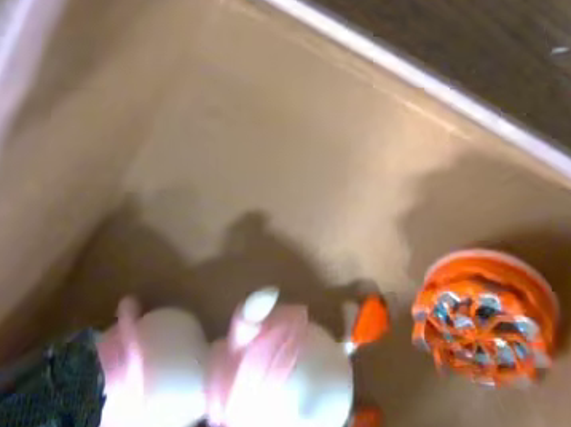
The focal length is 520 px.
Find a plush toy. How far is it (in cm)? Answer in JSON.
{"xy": [263, 383], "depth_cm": 18.4}
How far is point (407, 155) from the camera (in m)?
0.215
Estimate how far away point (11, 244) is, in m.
0.230
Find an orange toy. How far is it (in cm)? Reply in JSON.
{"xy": [484, 308], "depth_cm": 18.2}
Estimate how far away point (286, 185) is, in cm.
22.0
